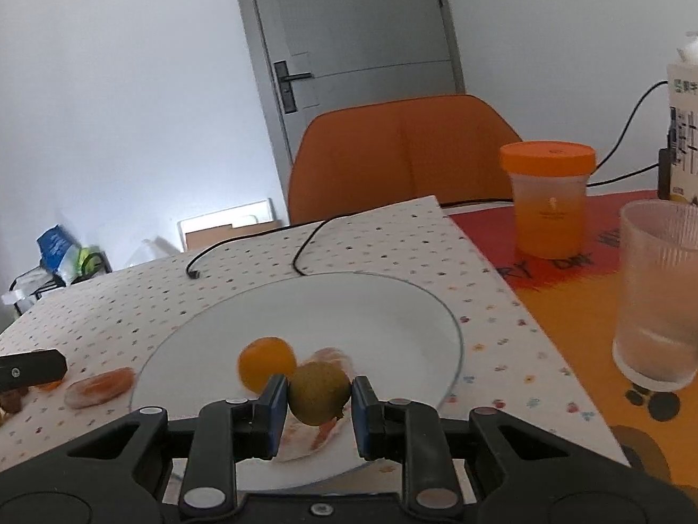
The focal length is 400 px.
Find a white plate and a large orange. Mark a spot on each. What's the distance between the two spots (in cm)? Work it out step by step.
White plate: at (400, 337), depth ≈ 26.1 cm
Large orange: at (267, 356), depth ≈ 24.0 cm
Offset in the image plane ≈ 8.6 cm
Depth offset = 26.1 - 24.0 = 2.1 cm
Straight-line distance = sqrt(offset in the image plane^2 + depth offset^2) = sqrt(8.6^2 + 2.1^2) = 8.9 cm
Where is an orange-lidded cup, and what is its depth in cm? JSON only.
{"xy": [550, 174], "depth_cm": 30.3}
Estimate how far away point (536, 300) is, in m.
0.296
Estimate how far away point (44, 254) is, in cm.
158.3
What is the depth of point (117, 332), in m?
0.395
